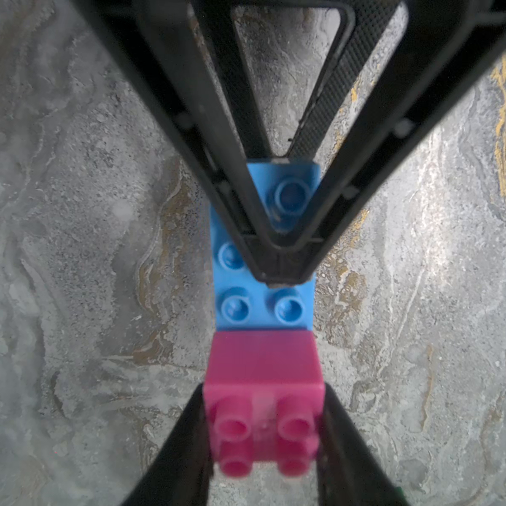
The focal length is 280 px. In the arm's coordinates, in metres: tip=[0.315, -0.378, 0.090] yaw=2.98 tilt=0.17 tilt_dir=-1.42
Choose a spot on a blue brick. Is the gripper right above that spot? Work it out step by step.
Blue brick: at (251, 306)
Going straight down, the gripper lands at: (274, 287)
Gap right in the image ≈ -0.004 m
Gap up in the image ≈ 0.033 m (measured parallel to the ground, though from here the point appears below the landing spot)
Image right, in the arm's axes = (cos(yaw), sin(yaw)) = (cos(2.98), sin(2.98)) = (-0.987, 0.161)
Image up, in the arm's axes = (-sin(yaw), cos(yaw)) = (-0.161, -0.987)
Move = gap right × image right + gap up × image up = -0.004 × (-0.987, 0.161) + 0.033 × (-0.161, -0.987) = (-0.001, -0.033) m
New position = tip + move = (0.315, -0.378) + (-0.001, -0.033) = (0.314, -0.411) m
Distance to move = √((-0.001)² + (-0.033)²) = 0.033 m
Lined up (within 0.02 m)? 0.033 ≥ 0.02, so no
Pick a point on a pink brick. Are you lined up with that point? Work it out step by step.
Pink brick: at (262, 391)
Going straight down, the gripper lands at: (274, 287)
Gap right in the image ≈ 0.000 m
Gap up in the image ≈ 0.021 m (measured parallel to the ground, though from here the point appears below the landing spot)
Image right, in the arm's axes = (cos(yaw), sin(yaw)) = (cos(2.98), sin(2.98)) = (-0.987, 0.161)
Image up, in the arm's axes = (-sin(yaw), cos(yaw)) = (-0.161, -0.987)
Move = gap right × image right + gap up × image up = 0.000 × (-0.987, 0.161) + 0.021 × (-0.161, -0.987) = (-0.003, -0.021) m
New position = tip + move = (0.315, -0.378) + (-0.003, -0.021) = (0.312, -0.399) m
Distance to move = √((-0.003)² + (-0.021)²) = 0.021 m
Lined up (within 0.02 m)? 0.021 ≥ 0.02, so no
